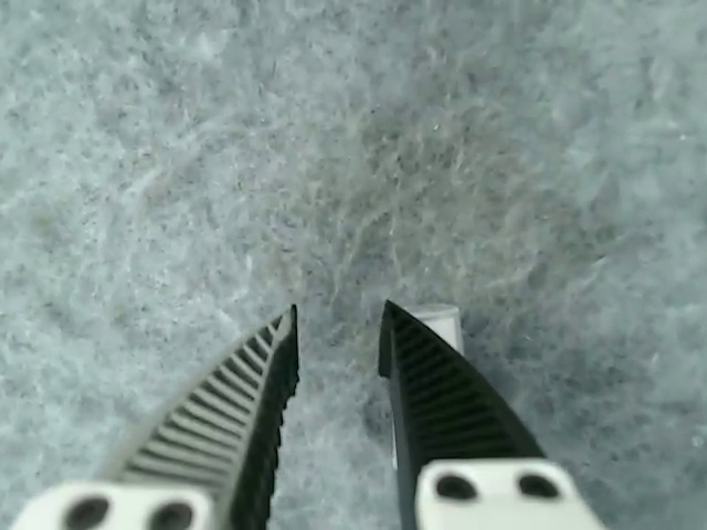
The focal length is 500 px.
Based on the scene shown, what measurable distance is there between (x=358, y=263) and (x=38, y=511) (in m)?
0.083

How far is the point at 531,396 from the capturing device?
12.8cm

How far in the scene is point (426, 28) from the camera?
123 millimetres

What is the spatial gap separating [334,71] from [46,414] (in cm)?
12.0

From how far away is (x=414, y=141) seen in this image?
12.5cm

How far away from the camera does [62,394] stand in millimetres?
137

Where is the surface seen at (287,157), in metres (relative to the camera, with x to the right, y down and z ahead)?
(-0.016, -0.029, 0.128)

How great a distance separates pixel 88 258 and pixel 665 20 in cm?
15.7

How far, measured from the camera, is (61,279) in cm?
13.4

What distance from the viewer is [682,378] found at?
12.6 centimetres

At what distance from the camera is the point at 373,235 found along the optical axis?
12.8cm

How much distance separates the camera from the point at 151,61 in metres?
0.128

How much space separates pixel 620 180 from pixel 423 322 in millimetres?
59

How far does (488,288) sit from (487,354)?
0.056 feet

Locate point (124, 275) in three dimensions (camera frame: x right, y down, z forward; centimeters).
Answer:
(-6.1, 0.1, 13.3)

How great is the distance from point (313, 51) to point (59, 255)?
86 mm

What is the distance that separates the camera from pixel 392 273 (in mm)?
128

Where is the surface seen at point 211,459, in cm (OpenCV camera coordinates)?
(-2.3, 3.0, 8.0)
